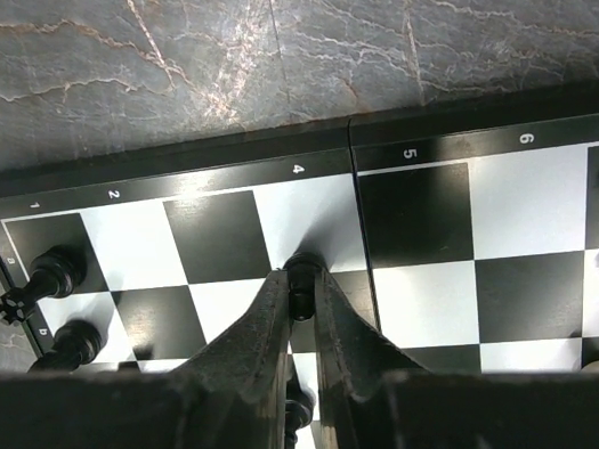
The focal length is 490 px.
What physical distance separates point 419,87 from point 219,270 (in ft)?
0.290

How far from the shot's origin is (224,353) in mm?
85

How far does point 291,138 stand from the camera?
0.488ft

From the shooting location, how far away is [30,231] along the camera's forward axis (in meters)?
0.177

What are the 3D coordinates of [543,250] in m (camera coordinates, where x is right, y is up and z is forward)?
(0.073, -0.008, 0.145)

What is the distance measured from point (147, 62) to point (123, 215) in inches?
2.03

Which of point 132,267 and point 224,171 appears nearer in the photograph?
point 224,171

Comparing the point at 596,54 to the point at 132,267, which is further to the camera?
the point at 132,267

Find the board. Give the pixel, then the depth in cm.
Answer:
(510, 130), 13.3 cm

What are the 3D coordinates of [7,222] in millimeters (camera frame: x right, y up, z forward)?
(-105, 1, 177)

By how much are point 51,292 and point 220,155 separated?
0.256 ft

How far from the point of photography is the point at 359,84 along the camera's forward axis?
15.2cm

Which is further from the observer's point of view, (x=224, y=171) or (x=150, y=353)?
(x=150, y=353)

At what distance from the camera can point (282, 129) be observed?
0.157 m

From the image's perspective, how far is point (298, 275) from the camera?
153 millimetres

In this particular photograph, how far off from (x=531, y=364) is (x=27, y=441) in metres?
0.165

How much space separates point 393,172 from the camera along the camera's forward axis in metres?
0.144

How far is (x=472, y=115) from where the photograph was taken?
0.136 m
